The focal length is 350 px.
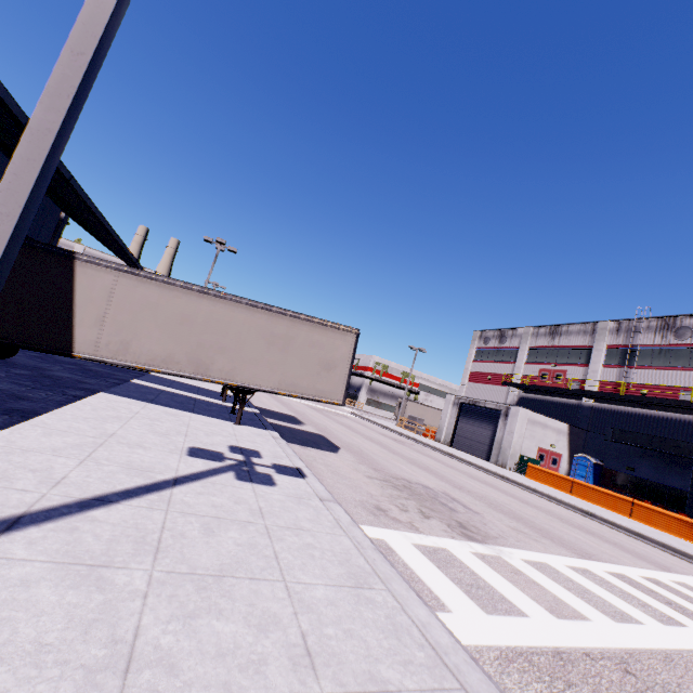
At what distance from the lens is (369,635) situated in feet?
10.2

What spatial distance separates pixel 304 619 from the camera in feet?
10.00

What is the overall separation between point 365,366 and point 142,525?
68371mm

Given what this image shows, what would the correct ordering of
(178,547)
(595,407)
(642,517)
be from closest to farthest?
1. (178,547)
2. (642,517)
3. (595,407)

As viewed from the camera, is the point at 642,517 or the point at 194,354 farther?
the point at 642,517

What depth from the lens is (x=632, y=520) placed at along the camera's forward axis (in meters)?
18.2

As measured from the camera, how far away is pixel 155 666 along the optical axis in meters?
2.20

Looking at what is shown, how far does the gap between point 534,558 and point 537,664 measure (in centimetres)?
444

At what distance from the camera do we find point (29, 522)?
324cm

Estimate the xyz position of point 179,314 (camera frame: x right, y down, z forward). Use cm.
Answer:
(-505, -96, 1045)

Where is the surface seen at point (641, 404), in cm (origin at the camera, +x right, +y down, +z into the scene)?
(2215, 435, 2602)

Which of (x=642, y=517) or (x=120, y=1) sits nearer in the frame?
(x=120, y=1)

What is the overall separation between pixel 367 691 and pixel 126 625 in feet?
5.85

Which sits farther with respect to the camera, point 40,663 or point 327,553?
point 327,553

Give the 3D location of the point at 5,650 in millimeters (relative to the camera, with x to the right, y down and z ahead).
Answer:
(-1989, 1774, 2023)

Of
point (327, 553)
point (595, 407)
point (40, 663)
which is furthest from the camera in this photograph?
point (595, 407)

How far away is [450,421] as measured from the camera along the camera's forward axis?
1320 inches

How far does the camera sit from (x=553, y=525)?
11914mm

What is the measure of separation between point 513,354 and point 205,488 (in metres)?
40.5

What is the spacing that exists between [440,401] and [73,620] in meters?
77.7

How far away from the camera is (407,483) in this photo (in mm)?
11562

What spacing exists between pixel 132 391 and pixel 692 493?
32631mm

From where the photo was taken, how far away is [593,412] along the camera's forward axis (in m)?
29.8
